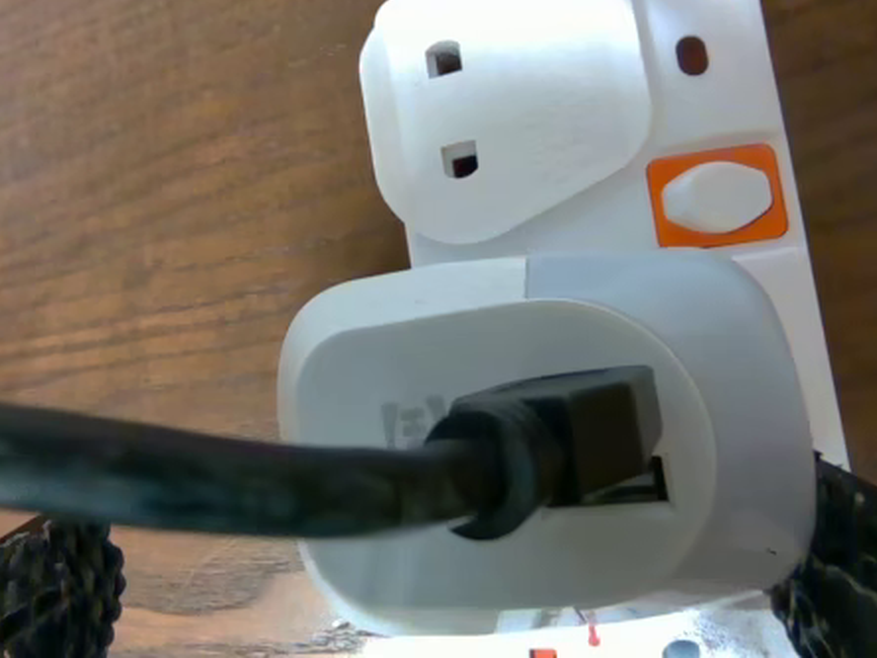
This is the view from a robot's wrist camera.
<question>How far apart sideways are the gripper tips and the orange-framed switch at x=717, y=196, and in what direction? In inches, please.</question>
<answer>Should be 1.9 inches to the right.</answer>
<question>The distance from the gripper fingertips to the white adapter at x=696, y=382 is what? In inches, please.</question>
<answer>1.9 inches.</answer>
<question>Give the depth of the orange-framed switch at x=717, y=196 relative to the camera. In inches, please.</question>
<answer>About 4.0 inches.</answer>
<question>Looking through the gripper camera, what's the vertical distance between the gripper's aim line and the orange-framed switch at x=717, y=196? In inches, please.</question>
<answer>Offset is 1.7 inches up.</answer>
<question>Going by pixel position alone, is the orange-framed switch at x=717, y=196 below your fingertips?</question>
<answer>No.</answer>
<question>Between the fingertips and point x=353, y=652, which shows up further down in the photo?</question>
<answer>In the photo, point x=353, y=652 appears further down.</answer>
